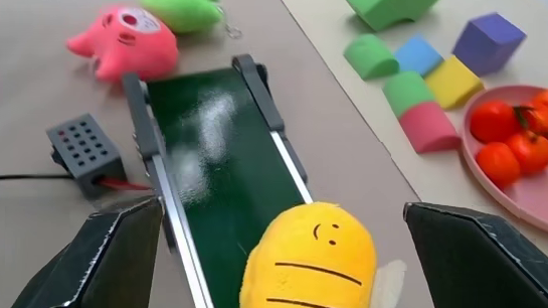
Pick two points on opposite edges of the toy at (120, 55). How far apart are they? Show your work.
True size: about 8.3 cm
Opposite edges: (98, 78), (157, 19)
Apparent size = sqrt((157 - 98)^2 + (78 - 19)^2) = 83 px
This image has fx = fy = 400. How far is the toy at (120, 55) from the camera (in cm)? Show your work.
Distance = focal length * true size / apparent size = 400 * 8.3 / 83 = 40.0 cm
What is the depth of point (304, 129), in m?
0.397
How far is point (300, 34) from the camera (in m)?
0.488
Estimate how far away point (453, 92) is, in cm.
42.2
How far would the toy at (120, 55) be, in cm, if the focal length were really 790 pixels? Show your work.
Distance = focal length * true size / apparent size = 790 * 8.3 / 83 = 79.0 cm
